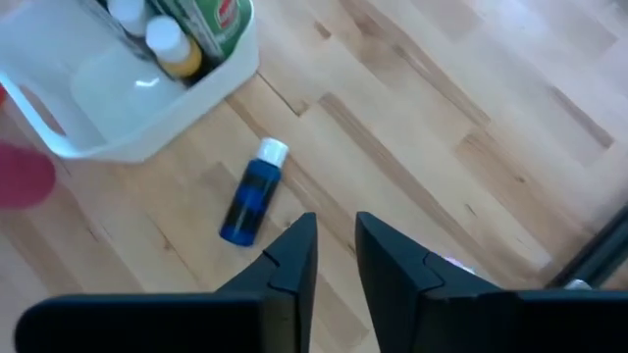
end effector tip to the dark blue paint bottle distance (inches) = 7.4
